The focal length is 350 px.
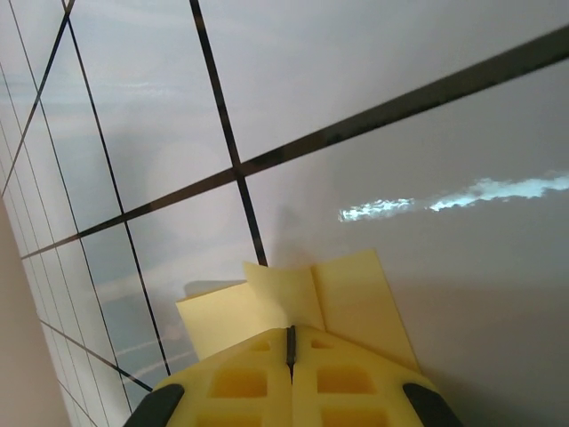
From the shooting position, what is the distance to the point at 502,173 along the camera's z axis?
0.052m

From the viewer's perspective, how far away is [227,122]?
0.096m

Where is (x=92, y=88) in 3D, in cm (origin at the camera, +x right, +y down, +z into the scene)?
(-9.0, -6.1, 16.4)

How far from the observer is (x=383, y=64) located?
6.1cm

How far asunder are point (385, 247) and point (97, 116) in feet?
0.516

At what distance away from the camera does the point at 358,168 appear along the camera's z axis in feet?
0.229

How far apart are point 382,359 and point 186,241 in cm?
8.3

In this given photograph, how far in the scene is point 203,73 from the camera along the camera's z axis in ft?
0.326

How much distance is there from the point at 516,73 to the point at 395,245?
3.4 cm

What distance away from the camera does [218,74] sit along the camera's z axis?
0.095 meters

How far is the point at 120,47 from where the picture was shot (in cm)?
13.4

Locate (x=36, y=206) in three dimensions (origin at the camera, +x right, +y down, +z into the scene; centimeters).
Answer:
(-24.4, -1.0, 34.3)

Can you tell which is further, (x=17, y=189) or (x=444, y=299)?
(x=17, y=189)

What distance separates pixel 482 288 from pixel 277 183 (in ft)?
0.163

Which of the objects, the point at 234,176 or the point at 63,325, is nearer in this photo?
the point at 234,176

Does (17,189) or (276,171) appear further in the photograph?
(17,189)

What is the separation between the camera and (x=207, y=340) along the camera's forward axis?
0.134 metres

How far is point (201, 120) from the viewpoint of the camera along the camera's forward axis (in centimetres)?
10.5

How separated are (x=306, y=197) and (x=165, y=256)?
0.087 m

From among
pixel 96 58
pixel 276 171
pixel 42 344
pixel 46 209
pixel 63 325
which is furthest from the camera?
pixel 42 344

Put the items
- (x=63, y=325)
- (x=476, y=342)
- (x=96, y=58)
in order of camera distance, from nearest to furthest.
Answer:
1. (x=476, y=342)
2. (x=96, y=58)
3. (x=63, y=325)

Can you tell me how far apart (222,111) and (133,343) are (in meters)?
0.170

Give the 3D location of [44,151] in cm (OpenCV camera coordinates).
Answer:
(-18.2, -5.0, 26.4)
